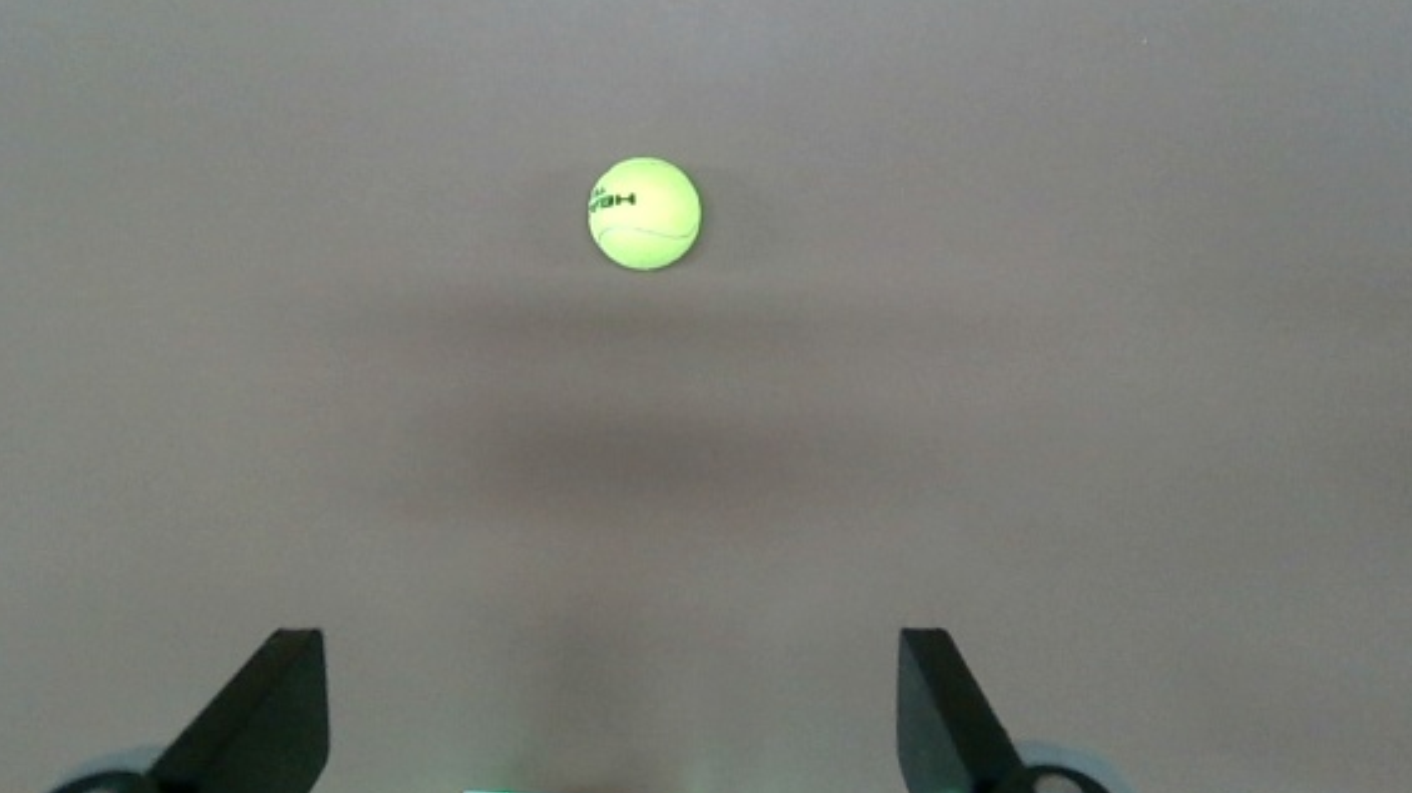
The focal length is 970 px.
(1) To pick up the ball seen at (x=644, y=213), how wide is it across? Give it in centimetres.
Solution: 6.6 centimetres.
